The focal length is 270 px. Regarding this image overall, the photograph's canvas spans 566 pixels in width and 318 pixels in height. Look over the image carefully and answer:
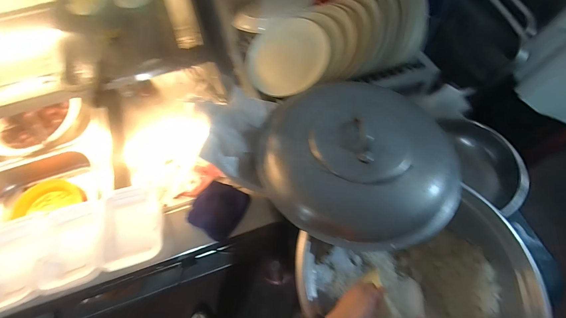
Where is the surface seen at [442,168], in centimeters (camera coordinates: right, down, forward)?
(31.4, 1.8, 52.4)

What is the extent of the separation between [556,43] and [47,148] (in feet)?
4.290

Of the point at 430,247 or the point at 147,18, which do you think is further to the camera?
the point at 430,247

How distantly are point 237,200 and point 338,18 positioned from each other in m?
0.515

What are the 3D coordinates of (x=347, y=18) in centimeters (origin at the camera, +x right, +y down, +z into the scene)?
(15.8, -34.8, 65.7)

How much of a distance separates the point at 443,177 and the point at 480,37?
24.80 inches

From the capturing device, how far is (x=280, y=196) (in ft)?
1.699

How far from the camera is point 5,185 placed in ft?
2.293

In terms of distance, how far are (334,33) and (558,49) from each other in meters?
0.555

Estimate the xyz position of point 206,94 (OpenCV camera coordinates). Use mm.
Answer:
(-157, -132, 541)

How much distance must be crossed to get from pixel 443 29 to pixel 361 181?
2.680ft

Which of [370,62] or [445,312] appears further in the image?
[370,62]

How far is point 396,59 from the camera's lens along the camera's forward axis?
2.209 ft

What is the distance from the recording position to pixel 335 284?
0.589 metres

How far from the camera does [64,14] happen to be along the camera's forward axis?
50.5cm

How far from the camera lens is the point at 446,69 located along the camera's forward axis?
1015 millimetres

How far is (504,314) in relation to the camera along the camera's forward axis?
19.24 inches

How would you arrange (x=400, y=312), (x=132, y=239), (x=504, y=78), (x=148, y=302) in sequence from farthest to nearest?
(x=148, y=302) > (x=504, y=78) > (x=132, y=239) > (x=400, y=312)

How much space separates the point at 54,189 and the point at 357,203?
2.538ft

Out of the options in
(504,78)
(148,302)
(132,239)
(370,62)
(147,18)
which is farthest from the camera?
(148,302)

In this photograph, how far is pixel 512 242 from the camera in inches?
19.70

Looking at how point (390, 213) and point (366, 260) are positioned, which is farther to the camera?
point (366, 260)

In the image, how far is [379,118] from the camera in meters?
0.562
